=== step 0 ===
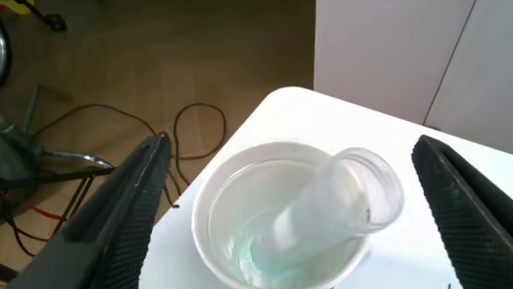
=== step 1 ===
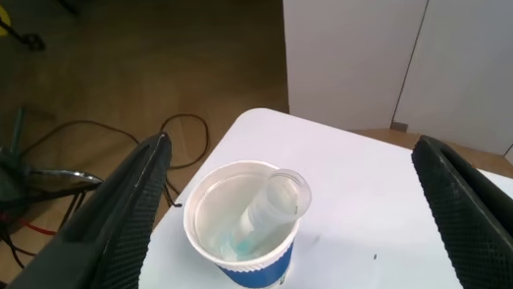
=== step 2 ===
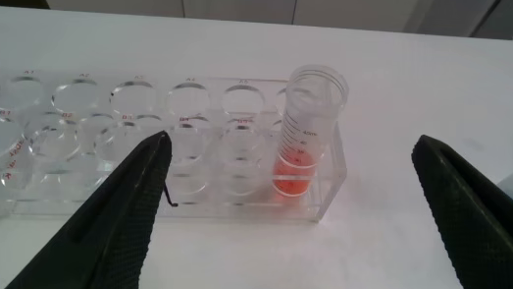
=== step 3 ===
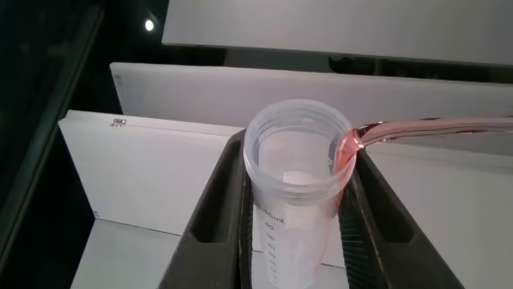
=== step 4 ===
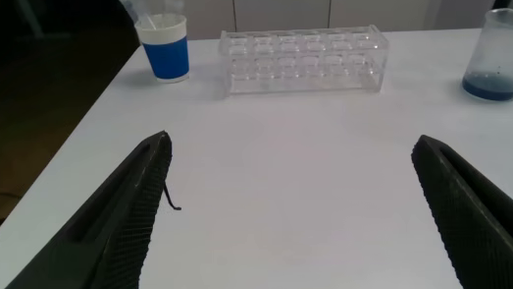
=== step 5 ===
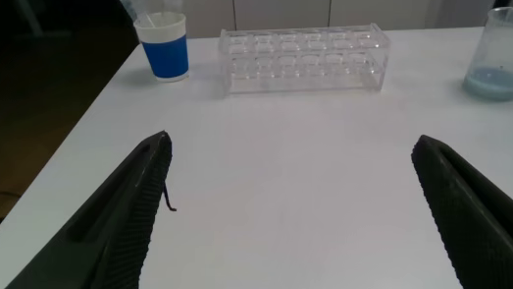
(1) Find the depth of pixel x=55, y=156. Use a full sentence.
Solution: The photo places pixel x=55, y=156 at a depth of 39.1 cm.
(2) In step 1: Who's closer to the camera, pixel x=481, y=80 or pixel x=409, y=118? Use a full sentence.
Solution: The nearer to the camera, of pixel x=481, y=80 and pixel x=409, y=118, is pixel x=481, y=80.
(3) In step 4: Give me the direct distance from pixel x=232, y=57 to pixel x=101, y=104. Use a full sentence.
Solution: The real-world distance between pixel x=232, y=57 and pixel x=101, y=104 is approximately 21.4 cm.
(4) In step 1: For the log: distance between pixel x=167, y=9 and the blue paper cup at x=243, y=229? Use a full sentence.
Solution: The distance separating pixel x=167, y=9 and the blue paper cup at x=243, y=229 is roughly 236.5 cm.
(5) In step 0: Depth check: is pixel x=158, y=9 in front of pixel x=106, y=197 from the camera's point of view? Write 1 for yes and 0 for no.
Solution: 0
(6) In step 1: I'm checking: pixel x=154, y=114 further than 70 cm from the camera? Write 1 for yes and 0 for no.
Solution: 1
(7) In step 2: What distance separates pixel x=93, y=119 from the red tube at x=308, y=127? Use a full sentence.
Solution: The estimated distance from the red tube at x=308, y=127 to pixel x=93, y=119 is 13.9 cm.
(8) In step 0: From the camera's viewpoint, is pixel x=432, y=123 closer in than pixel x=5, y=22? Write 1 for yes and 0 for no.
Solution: 1
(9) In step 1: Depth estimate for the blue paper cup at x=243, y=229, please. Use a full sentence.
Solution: The camera sees the blue paper cup at x=243, y=229 at a depth of 20.5 cm.
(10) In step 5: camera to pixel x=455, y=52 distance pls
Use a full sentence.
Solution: From the lens, pixel x=455, y=52 is about 56.1 cm away.
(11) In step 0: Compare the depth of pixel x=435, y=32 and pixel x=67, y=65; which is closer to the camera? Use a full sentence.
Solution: Pixel x=435, y=32 and pixel x=67, y=65 differ in depth, and the closer of them is pixel x=435, y=32.
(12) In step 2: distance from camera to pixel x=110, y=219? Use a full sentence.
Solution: The estimated depth of pixel x=110, y=219 from the camera is 7.8 cm.
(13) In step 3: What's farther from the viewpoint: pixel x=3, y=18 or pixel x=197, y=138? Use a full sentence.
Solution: Between pixel x=3, y=18 and pixel x=197, y=138, the object deeper in the scene is pixel x=3, y=18.
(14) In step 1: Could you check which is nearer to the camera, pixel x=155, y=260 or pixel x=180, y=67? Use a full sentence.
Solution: Comparing how far pixel x=155, y=260 and pixel x=180, y=67 are from the camera, the nearer is pixel x=155, y=260.
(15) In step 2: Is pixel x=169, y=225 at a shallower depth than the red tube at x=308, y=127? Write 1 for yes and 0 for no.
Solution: 0
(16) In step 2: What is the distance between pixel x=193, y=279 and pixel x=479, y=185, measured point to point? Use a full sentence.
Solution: From pixel x=193, y=279 to pixel x=479, y=185 it is 18.3 cm.
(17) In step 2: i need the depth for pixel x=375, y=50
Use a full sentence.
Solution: Pixel x=375, y=50 sits 36.6 cm from the camera.
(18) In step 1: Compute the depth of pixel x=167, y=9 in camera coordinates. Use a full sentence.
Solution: Relative to the camera, pixel x=167, y=9 sits at a depth of 226.0 cm.
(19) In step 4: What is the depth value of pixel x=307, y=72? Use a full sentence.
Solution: From where the picture was taken, pixel x=307, y=72 is about 46.7 cm away.
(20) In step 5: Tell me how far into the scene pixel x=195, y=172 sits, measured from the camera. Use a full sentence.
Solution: The distance between the lens and pixel x=195, y=172 is 35.6 cm.
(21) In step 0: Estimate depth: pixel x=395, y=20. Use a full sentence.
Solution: The camera's distance to pixel x=395, y=20 comes out to 85.4 cm.
